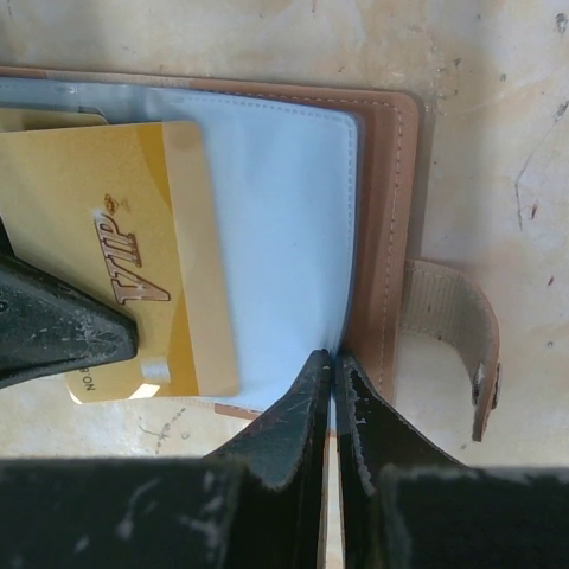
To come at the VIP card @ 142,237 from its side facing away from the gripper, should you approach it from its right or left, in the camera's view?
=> Left.
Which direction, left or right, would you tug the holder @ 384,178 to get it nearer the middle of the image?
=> Left.
